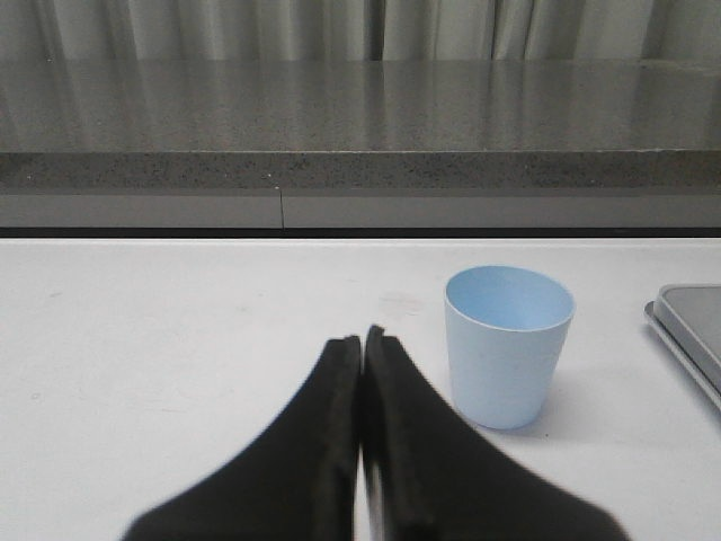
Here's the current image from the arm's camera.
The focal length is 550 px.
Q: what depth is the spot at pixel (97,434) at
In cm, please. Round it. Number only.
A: 34
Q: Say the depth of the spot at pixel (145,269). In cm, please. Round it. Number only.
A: 53
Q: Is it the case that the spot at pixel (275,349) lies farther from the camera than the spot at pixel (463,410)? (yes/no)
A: Yes.
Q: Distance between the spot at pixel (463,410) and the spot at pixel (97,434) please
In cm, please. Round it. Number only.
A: 23
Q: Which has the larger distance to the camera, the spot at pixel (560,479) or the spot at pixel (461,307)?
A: spot at pixel (461,307)
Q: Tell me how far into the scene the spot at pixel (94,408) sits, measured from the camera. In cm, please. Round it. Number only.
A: 36
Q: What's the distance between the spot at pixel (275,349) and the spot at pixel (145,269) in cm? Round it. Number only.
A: 19
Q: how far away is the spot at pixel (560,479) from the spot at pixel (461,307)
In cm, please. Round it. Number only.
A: 12
